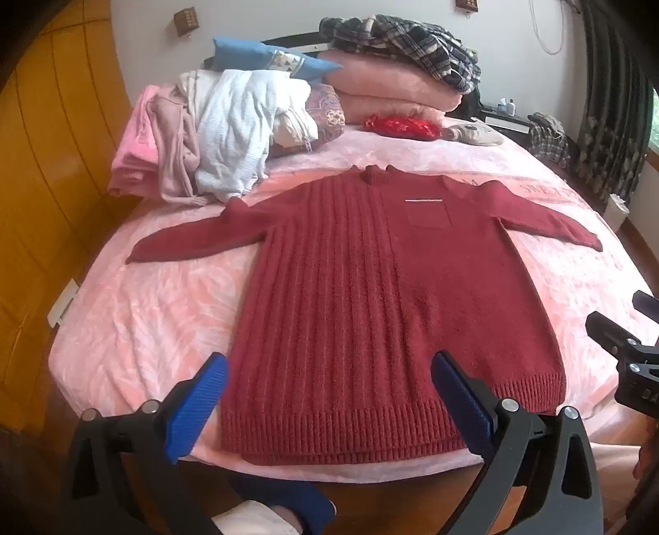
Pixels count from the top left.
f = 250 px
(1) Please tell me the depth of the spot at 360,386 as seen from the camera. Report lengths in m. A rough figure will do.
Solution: Looks like 0.27 m.
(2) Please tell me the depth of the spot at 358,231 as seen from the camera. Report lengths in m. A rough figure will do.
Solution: Looks like 0.45 m.
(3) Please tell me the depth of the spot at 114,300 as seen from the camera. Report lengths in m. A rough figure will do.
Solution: Looks like 0.42 m.
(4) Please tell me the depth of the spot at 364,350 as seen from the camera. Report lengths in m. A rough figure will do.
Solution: Looks like 0.30 m.
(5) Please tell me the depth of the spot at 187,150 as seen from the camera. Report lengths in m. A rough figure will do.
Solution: Looks like 0.55 m.
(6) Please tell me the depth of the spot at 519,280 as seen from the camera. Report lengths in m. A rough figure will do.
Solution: Looks like 0.33 m.
